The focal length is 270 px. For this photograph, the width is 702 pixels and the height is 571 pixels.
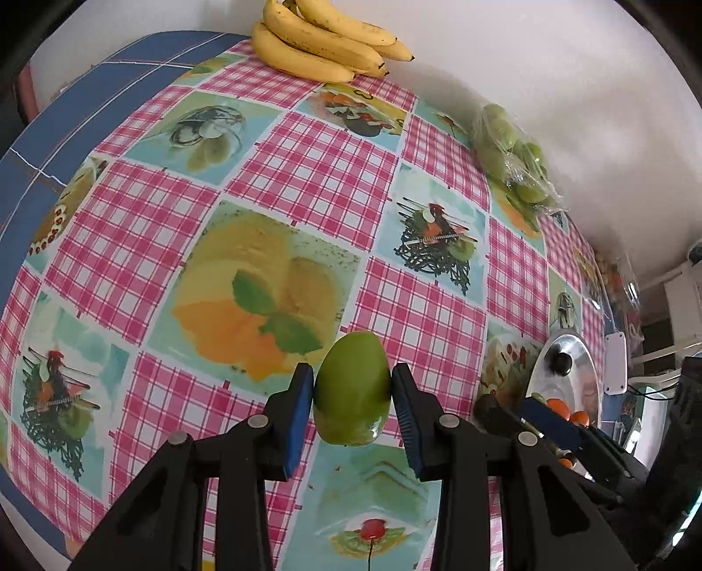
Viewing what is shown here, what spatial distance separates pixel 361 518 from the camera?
5.52 inches

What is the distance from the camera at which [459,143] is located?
12.12 inches

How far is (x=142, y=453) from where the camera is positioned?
0.350ft

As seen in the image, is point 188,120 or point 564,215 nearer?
point 188,120

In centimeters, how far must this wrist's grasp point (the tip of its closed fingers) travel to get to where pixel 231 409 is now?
7.5

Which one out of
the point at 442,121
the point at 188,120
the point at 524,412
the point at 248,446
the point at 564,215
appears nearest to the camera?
the point at 248,446

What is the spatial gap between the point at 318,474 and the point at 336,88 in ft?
1.272

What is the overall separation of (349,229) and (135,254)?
0.522 feet

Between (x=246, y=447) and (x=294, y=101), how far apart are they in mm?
299

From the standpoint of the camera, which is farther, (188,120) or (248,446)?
(188,120)

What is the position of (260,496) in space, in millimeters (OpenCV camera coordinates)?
(-21, 45, 49)

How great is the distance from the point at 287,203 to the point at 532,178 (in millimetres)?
309

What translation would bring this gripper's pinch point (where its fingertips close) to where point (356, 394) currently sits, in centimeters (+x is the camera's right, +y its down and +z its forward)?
(0.3, 0.2, -2.6)

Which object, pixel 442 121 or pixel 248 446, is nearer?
pixel 248 446

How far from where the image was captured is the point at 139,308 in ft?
0.434

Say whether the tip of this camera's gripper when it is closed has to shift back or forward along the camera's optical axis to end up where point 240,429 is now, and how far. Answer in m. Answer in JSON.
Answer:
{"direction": "back", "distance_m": 0.062}

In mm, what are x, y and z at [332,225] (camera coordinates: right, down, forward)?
(-13, -57, 195)

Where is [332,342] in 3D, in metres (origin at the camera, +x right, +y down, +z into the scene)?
(-0.011, 0.026, 0.172)

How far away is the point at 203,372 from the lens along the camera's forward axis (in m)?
0.138

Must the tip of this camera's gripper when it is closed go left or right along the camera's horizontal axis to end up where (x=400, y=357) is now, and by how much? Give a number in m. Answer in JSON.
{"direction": "right", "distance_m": 0.036}

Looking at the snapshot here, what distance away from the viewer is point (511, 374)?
0.219 metres

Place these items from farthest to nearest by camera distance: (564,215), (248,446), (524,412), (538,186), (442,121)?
(564,215), (442,121), (538,186), (524,412), (248,446)

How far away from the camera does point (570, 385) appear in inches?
10.00

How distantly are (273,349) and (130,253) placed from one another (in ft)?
0.406

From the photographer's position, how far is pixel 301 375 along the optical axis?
0.331 feet

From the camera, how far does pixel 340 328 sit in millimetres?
176
